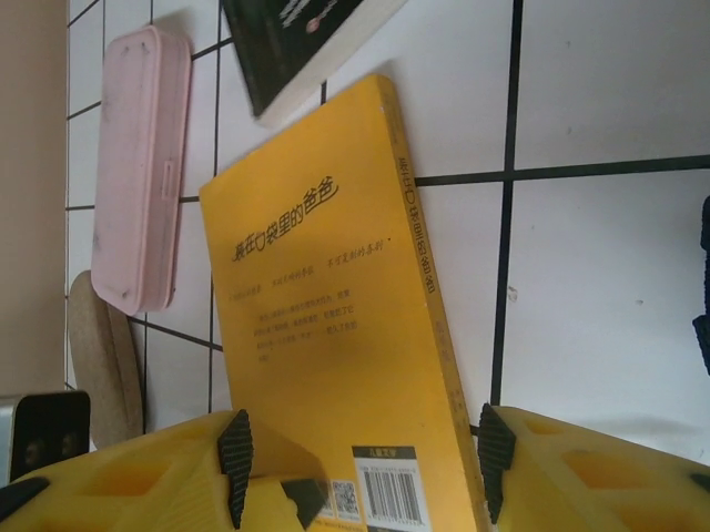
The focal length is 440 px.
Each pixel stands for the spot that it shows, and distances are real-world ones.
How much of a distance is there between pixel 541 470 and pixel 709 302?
0.328 feet

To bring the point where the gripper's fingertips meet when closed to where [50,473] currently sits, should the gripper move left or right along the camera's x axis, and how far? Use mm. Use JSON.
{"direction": "left", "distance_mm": 48}

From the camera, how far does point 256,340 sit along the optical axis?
24.2 centimetres

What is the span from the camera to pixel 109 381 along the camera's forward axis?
346 mm

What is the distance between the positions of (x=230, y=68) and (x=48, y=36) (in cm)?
37.4

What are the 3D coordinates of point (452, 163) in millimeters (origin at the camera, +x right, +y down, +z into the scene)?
(40, -44, 179)

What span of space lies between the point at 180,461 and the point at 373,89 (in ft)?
0.54

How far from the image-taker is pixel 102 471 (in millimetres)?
68

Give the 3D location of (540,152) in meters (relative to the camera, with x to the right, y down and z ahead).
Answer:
(0.067, -0.042, 0.156)

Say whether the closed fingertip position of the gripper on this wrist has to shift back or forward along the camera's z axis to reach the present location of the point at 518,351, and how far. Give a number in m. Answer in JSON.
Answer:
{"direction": "forward", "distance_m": 0.069}

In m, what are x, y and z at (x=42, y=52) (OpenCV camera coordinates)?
(-0.355, -0.249, 0.495)

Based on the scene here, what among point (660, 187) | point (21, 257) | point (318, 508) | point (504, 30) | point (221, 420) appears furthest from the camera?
point (21, 257)

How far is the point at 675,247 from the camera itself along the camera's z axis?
0.13m

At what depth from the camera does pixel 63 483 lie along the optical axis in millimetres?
63

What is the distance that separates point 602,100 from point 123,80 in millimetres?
316

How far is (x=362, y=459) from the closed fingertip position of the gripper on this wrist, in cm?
11.3

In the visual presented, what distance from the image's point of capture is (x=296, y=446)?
0.729 feet

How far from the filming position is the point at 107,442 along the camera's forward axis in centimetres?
34.6

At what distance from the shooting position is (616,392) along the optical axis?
0.14 meters

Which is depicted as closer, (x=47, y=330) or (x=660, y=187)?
(x=660, y=187)

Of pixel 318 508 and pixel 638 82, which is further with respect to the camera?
pixel 318 508

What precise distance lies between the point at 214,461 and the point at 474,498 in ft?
0.40

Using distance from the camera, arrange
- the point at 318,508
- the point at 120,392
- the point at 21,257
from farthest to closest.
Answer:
the point at 21,257
the point at 120,392
the point at 318,508

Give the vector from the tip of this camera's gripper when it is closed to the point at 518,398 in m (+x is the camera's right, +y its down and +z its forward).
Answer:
(0.059, 0.013, 0.070)

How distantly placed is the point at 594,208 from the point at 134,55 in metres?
0.32

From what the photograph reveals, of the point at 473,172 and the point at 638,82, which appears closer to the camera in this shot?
the point at 638,82

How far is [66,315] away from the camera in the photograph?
50.2cm
